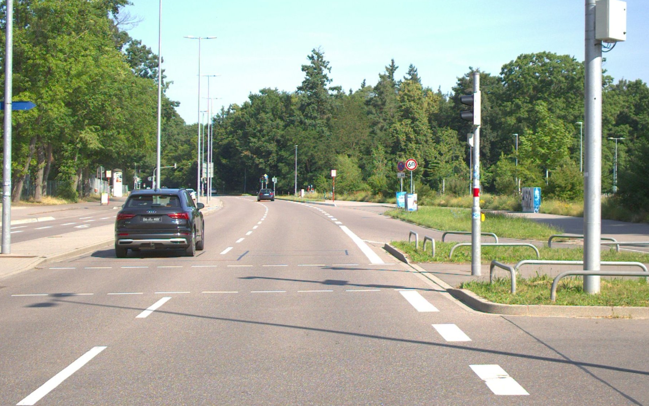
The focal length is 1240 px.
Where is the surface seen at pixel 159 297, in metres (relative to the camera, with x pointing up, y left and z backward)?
(-1.32, 2.32, -17.36)

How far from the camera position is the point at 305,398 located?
8.96 m

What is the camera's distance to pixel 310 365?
34.7ft

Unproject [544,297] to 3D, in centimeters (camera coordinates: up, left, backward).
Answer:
(-116, -272, -1539)

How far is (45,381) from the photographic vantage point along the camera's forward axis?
9683 mm

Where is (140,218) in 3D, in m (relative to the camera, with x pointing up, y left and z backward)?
(-0.33, 4.02, -27.11)

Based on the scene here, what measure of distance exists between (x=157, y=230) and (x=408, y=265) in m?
6.06

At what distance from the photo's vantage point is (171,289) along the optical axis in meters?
18.9

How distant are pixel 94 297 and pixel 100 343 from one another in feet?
18.7

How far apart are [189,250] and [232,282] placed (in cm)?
1016

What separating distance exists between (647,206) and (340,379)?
4707 centimetres

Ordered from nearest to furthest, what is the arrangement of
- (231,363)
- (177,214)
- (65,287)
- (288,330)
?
(231,363)
(288,330)
(65,287)
(177,214)

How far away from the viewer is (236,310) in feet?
50.6

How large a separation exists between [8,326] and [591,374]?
6720 mm

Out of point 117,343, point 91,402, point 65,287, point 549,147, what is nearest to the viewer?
point 91,402

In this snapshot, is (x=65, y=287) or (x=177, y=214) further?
(x=177, y=214)

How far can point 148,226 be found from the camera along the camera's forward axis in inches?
1065

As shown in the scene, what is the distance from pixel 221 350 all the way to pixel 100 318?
348cm

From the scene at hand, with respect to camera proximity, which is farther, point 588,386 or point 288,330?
point 288,330

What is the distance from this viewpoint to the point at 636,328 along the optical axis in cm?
1346

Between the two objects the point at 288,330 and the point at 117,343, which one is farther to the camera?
the point at 288,330

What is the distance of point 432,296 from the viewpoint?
17076 millimetres

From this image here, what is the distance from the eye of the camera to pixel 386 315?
14.4 metres
